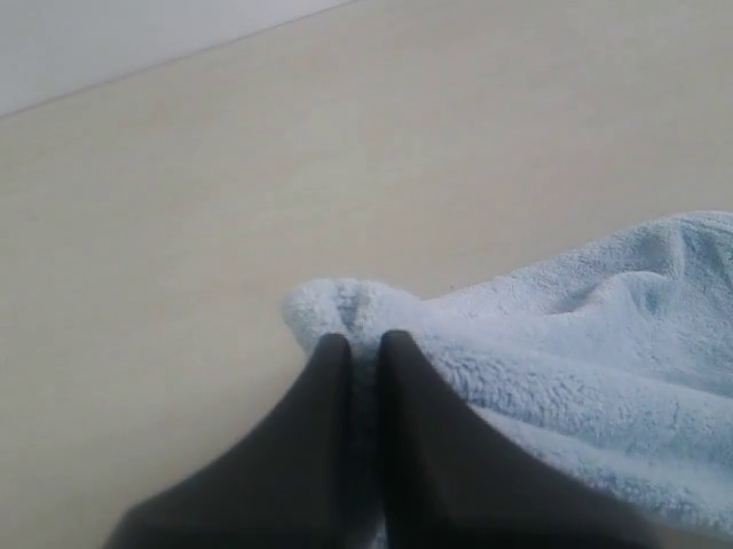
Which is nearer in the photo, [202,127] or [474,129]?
[474,129]

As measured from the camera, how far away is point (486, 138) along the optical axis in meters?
0.492

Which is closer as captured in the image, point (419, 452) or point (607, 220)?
point (419, 452)

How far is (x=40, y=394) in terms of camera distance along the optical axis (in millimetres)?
437

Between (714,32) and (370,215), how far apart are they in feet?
1.144

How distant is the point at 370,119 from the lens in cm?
52.8

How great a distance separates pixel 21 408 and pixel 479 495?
0.473 meters

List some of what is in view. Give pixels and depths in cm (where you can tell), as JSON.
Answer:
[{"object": "table", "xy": [229, 173], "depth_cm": 52.3}, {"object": "towel", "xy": [574, 355]}]

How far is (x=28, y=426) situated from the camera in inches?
16.70

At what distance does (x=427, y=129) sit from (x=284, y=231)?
159 mm

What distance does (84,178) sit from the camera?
553 mm

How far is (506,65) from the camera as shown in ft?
1.749

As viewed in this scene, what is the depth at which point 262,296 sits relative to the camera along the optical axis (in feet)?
1.470

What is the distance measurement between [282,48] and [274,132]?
0.391 feet

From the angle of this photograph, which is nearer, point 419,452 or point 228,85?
point 419,452

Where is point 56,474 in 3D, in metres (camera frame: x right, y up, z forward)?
(-0.216, -0.158, 0.401)

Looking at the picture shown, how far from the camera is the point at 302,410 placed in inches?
3.28

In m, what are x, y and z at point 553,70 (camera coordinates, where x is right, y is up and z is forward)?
(0.173, 0.164, 0.519)
